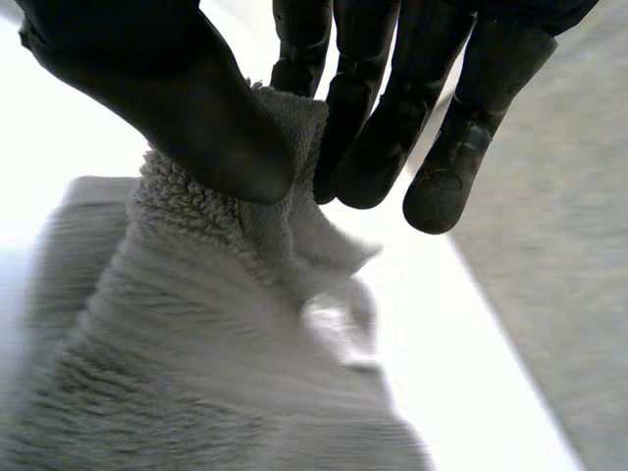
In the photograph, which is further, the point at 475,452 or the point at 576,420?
the point at 576,420

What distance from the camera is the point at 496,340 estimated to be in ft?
1.766

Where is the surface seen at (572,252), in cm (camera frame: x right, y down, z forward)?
(37.8, 2.9, 55.3)

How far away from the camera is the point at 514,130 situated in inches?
26.52

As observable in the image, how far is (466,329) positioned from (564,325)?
165 millimetres

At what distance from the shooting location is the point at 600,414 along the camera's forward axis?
1.577 ft

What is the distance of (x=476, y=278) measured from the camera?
2.101 feet

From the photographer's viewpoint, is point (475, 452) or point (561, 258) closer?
point (475, 452)

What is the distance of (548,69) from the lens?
2.183 feet

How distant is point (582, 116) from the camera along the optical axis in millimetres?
601

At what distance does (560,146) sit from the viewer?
61.0 cm

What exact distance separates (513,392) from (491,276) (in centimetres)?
20.2

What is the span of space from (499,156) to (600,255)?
0.232 metres

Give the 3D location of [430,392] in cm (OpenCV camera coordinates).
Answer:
(10.8, 14.5, 34.7)

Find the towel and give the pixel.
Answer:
(177,392)

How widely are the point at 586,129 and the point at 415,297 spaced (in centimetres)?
41.6

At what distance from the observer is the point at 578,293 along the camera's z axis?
0.534m
